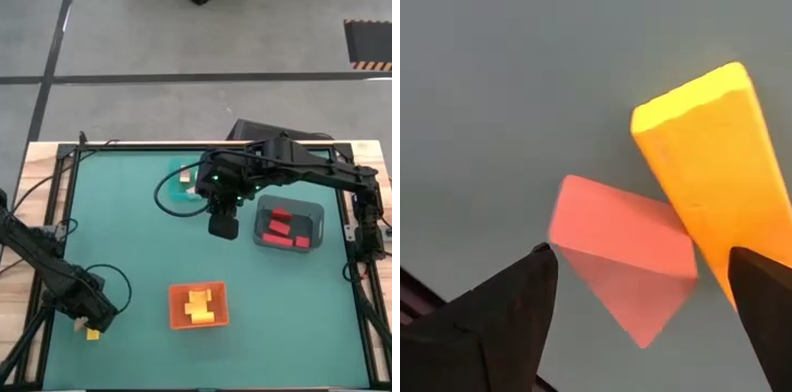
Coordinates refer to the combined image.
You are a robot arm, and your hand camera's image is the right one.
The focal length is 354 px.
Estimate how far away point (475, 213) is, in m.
0.13
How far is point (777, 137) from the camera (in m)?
0.10
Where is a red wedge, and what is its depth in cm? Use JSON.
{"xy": [626, 256], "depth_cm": 9.8}
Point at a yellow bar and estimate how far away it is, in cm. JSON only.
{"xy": [725, 173], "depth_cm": 9.2}
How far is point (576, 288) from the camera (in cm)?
15.6
